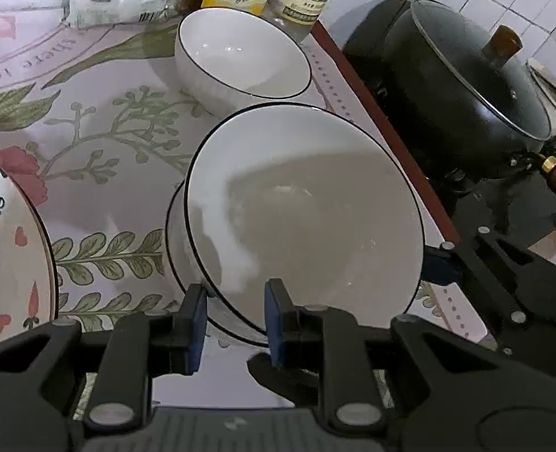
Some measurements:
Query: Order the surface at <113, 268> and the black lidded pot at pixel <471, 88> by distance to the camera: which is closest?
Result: surface at <113, 268>
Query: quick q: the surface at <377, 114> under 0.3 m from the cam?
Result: no
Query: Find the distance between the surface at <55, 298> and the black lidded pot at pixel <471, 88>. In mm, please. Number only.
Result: 422
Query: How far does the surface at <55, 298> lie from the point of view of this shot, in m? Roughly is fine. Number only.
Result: 0.19
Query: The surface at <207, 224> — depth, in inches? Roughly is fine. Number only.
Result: 7
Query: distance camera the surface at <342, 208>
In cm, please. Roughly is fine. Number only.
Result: 22
